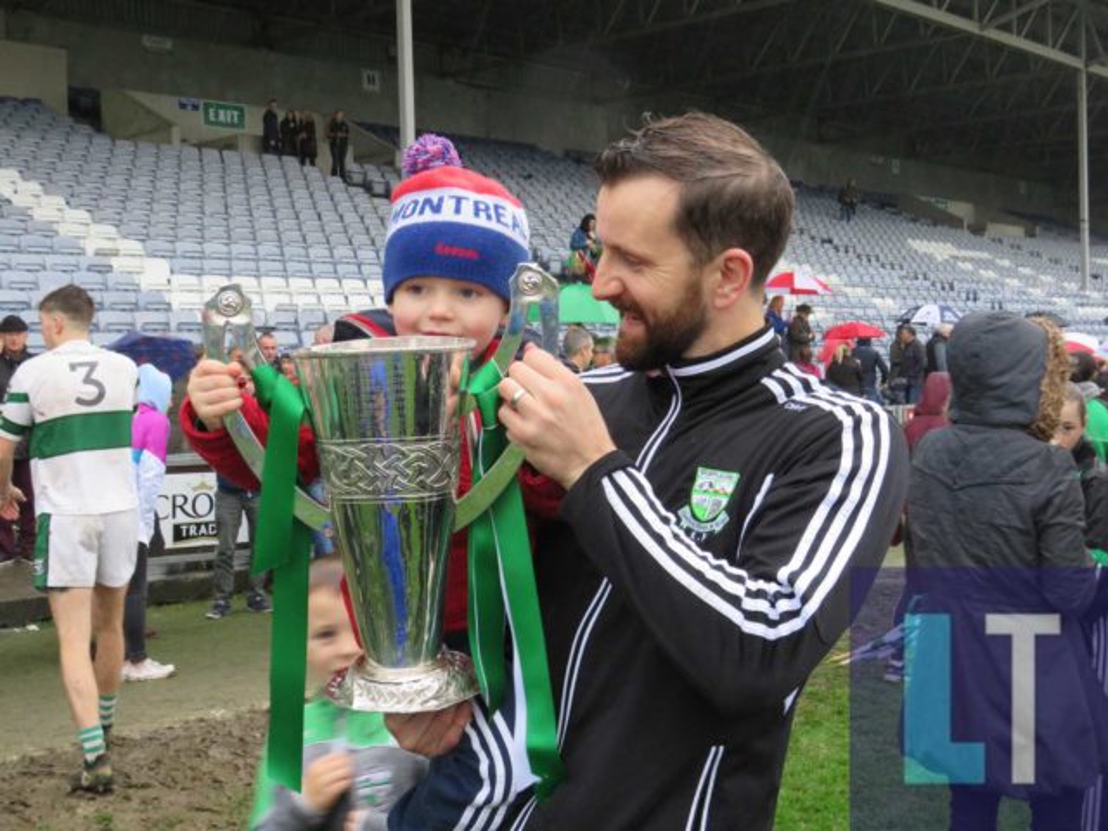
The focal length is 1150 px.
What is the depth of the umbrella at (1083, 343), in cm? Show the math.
Endpoints: (1063, 340), (1098, 345)
True size: about 19.1 cm
Size in the image = sqrt((1098 - 1063)^2 + (345 - 340)^2) = 35 px
Depth = focal length * true size / size in the image = 1150 * 19.1 / 35 = 627.6 cm
